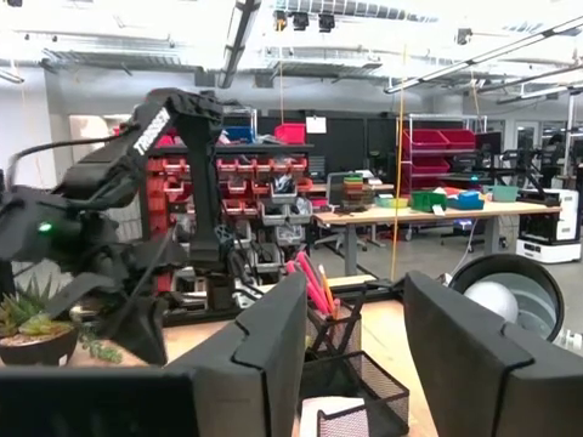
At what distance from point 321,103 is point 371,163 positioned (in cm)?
108.4

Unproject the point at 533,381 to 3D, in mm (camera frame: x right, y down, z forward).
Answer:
(33, 22, 51)

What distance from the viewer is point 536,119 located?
5.262 meters

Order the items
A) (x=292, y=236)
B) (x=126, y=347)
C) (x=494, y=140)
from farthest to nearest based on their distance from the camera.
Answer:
(x=494, y=140) > (x=292, y=236) > (x=126, y=347)

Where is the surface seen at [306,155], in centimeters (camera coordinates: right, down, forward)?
(9.7, -38.3, 242.2)

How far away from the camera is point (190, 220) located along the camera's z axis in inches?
91.56

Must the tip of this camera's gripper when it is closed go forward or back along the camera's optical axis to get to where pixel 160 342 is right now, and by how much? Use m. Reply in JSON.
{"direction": "forward", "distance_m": 0.327}

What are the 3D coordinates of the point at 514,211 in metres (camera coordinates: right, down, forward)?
(1.521, -0.046, 2.587)

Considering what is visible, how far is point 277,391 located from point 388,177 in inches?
189.41

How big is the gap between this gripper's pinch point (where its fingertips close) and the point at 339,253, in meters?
3.971

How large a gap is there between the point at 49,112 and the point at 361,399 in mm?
5689

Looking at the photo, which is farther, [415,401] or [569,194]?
[569,194]

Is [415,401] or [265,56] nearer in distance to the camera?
[415,401]

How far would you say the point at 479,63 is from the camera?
4.977m

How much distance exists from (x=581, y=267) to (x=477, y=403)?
4548mm

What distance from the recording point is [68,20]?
411.1 cm

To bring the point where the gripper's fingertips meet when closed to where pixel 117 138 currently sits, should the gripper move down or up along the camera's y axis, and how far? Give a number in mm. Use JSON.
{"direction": "up", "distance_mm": 125}

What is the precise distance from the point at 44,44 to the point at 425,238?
5.017 m

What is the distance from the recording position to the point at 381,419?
42.1 cm

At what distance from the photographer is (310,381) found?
49.2 centimetres

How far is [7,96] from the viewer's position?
4.902 meters

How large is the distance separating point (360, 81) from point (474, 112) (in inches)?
65.14

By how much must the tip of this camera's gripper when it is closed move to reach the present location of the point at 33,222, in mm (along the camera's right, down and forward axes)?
(-267, -15, 287)

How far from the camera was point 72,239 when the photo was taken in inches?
17.11

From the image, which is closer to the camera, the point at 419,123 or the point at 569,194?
the point at 569,194

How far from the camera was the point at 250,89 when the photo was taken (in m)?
5.173

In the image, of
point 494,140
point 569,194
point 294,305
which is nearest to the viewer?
point 294,305
